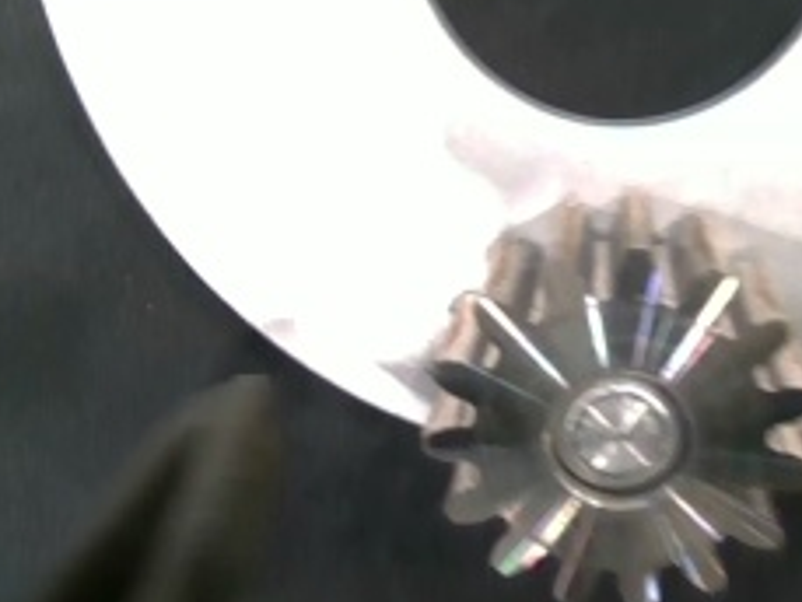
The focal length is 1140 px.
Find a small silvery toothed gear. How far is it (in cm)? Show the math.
Pixel: (618, 369)
Edge pixels: (445, 461), (795, 351)
Size in pixels = √((795 − 445)² + (461 − 351)²) = 367 px
Real size ≈ 3.7 cm
Distance from the camera = focal length × real size / size in pixels = 1140 × 3.7 / 367 = 11.5 cm
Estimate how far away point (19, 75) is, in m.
0.142
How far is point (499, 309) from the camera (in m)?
0.117
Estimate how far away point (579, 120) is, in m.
0.137
